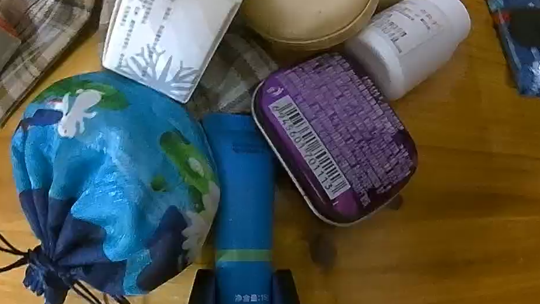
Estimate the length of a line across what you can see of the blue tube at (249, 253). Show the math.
True size ≈ 1.9 cm
Edges: (215, 255), (271, 253)
Size in the image = sqrt((271 - 215)^2 + (255 - 253)^2) = 56 px
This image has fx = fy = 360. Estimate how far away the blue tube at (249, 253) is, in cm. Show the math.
Depth = focal length * true size / size in the image = 360 * 1.9 / 56 = 12.2 cm
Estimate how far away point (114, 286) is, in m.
0.10
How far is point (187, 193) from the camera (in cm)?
10.3
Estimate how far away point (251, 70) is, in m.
0.13
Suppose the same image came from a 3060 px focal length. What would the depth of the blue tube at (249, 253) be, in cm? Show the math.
Depth = focal length * true size / size in the image = 3060 * 1.9 / 56 = 103.8 cm
